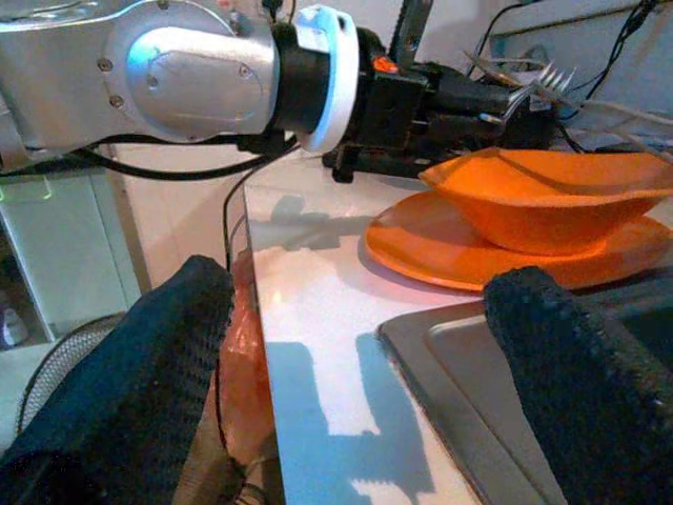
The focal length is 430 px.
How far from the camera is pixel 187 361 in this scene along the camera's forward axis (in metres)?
0.075

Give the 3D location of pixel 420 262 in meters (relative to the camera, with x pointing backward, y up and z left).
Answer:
(-0.327, -0.012, -0.065)

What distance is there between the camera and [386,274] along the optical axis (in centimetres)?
32.7

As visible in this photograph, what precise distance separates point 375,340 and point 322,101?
13.6 cm

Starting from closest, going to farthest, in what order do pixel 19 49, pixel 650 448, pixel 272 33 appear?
pixel 650 448, pixel 19 49, pixel 272 33

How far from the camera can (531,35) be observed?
74.5cm

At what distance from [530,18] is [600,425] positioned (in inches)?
33.13

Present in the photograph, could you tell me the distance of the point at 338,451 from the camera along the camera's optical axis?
0.582 feet

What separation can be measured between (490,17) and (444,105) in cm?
73.2

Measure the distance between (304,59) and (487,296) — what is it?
13.6cm

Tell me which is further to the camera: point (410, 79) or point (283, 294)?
point (283, 294)

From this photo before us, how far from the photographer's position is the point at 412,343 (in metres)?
0.239

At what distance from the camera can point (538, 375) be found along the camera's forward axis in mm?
80

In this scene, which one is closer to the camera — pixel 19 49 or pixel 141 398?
pixel 141 398

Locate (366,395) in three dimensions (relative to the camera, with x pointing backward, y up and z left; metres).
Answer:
(-0.206, -0.072, -0.015)

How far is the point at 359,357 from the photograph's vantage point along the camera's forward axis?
236 mm

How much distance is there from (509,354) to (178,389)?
6.8cm

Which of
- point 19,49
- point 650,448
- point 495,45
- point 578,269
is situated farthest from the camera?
point 495,45

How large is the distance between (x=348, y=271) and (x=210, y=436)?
1.761 ft

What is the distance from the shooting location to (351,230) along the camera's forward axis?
1.394ft

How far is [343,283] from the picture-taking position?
0.321m

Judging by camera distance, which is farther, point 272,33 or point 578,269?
point 578,269

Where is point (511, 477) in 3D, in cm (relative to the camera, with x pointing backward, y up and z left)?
(-15.5, -8.5, -6.5)
